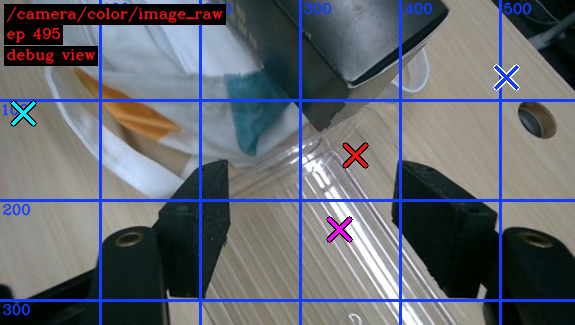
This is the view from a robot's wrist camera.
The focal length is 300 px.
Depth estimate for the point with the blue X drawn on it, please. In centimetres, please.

35.3

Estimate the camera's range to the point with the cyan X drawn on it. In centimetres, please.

24.0

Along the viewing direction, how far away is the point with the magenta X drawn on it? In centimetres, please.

25.3

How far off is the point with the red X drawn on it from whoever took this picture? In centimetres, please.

28.1

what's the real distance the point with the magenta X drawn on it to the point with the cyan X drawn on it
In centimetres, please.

27.9

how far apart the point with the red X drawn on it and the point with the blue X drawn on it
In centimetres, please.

23.2

